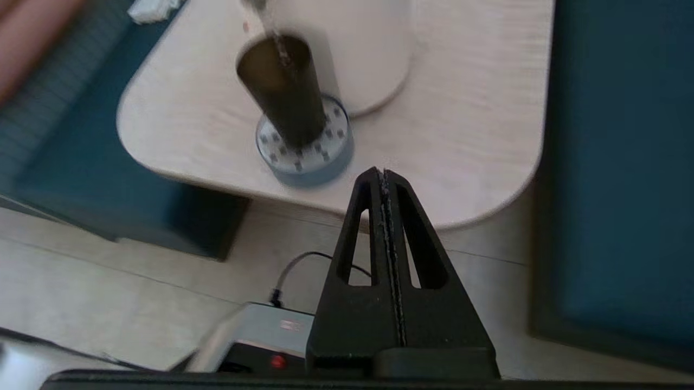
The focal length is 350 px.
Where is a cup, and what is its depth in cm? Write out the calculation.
Location: (278, 77)
Opposite edges: (259, 40), (322, 131)
Size in pixels = sqrt((322 - 259)**2 + (131 - 40)**2) = 111 px
Physical size ~ 11.7 cm
Distance = focal length * physical size / size in pixels = 350 * 11.7 / 111 = 36.9 cm
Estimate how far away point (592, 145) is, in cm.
71.2
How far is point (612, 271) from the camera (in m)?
0.61
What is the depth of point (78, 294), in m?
1.32
